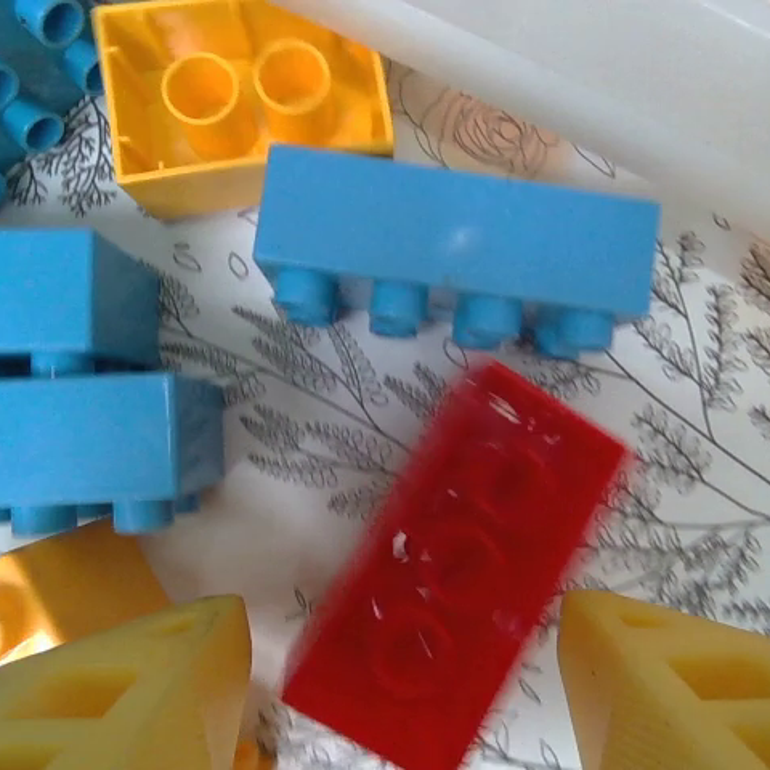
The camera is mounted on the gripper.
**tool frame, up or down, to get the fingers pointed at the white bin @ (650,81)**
Move the gripper up.

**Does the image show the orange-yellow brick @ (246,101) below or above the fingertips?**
In the image, the orange-yellow brick @ (246,101) is above the fingertips.

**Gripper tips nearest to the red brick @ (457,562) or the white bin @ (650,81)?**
The red brick.

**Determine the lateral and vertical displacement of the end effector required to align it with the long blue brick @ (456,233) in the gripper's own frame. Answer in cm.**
Move 0.8 cm right and 5.2 cm up.

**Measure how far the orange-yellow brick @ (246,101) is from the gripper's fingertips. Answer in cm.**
Looks like 9.1 cm.

